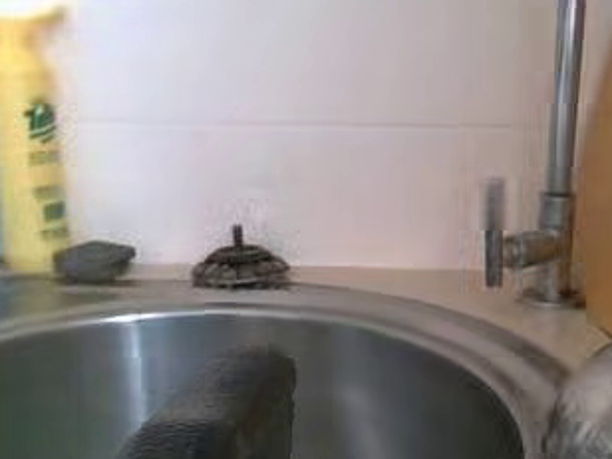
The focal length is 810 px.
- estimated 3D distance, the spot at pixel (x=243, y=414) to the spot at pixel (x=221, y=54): 0.592m.
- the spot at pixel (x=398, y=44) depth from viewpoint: 0.627m.
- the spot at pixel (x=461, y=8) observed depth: 0.614m.
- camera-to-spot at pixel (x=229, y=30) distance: 0.642m.
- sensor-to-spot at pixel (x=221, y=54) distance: 0.647m.
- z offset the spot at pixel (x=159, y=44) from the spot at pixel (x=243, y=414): 0.574m.
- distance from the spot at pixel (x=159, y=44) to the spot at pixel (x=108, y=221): 0.150m.
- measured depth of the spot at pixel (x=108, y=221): 0.690m.
